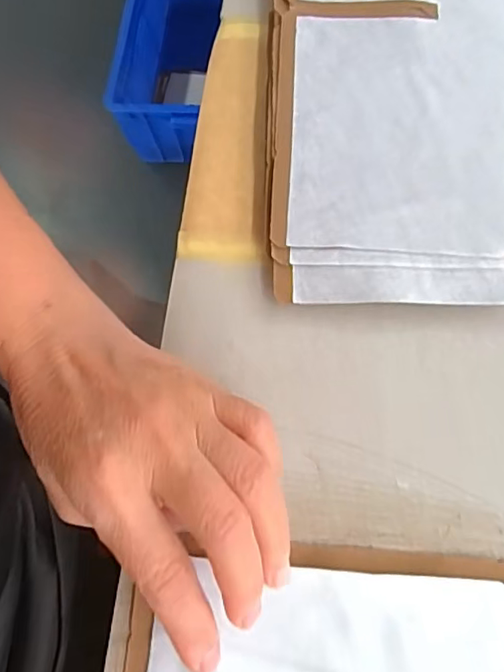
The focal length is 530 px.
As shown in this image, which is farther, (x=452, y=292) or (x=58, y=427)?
(x=452, y=292)

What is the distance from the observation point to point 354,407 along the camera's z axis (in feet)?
0.892

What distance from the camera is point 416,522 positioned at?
257mm

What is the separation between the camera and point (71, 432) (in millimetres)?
210

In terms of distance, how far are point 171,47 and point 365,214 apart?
4.133 feet

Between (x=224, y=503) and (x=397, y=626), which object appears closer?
(x=224, y=503)

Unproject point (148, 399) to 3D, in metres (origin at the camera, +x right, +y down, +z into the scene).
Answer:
(-0.041, 0.024, 0.216)

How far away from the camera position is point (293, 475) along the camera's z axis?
0.265 m

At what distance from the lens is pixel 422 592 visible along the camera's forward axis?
0.244m

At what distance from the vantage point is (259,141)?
0.307 m

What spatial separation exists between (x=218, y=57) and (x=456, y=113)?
162mm

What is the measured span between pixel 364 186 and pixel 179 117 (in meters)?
0.796

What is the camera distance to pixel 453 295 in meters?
0.274

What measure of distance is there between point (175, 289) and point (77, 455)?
11.5 centimetres

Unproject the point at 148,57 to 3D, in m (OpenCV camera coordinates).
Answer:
(-0.229, -0.613, 1.109)

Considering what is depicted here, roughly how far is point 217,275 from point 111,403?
105 mm

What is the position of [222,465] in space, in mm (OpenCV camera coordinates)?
(-11, 49, 210)

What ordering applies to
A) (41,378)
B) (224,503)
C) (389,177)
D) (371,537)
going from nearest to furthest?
1. (224,503)
2. (41,378)
3. (371,537)
4. (389,177)

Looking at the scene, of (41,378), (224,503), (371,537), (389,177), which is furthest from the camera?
(389,177)

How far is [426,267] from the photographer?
0.277 meters

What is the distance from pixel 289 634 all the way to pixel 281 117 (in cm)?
26.6

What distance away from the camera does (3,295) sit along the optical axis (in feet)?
0.779

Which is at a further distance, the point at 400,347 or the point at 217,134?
the point at 217,134
